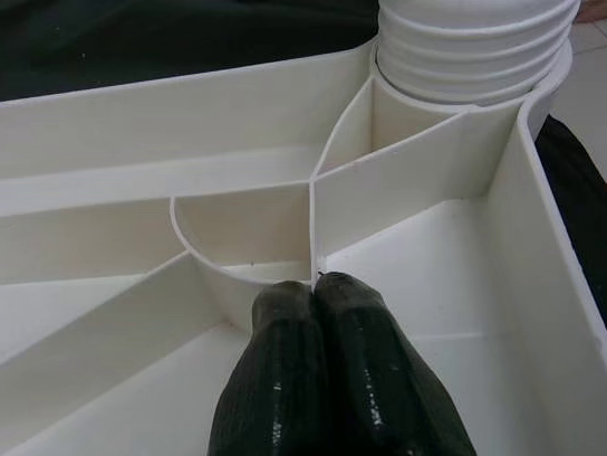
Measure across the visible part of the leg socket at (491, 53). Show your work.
Real span ≈ 5.2 cm
Endpoints: (376, 53), (559, 53)
Span in pixels = 559 - 376 = 183 px
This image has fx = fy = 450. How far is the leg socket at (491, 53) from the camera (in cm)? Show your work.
Distance = focal length * real span / span in pixels = 450 * 5.2 / 183 = 12.8 cm
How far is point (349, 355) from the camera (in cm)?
6.3
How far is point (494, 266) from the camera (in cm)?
14.0
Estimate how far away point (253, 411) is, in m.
0.058
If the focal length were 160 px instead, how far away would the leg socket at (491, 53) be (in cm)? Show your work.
Distance = focal length * real span / span in pixels = 160 * 5.2 / 183 = 4.5 cm
